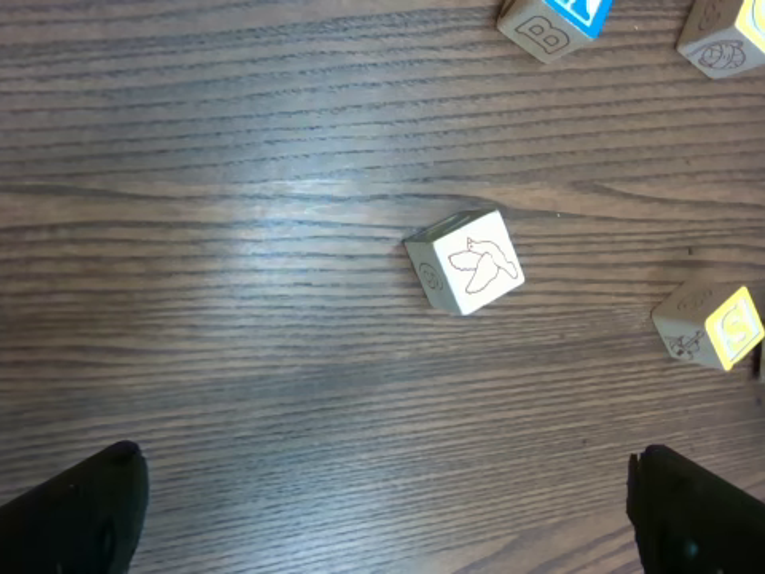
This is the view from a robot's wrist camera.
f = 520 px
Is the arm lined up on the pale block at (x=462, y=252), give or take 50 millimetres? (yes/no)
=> yes
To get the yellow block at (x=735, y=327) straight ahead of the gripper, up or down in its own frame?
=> down
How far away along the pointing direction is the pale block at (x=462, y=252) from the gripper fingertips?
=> 103 millimetres
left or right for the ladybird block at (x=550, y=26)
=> right
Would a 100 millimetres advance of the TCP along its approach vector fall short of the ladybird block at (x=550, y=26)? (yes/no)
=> yes
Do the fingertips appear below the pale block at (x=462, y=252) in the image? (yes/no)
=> yes
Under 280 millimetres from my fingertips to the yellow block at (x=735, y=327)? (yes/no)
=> yes
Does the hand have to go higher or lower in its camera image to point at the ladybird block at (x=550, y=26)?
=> up
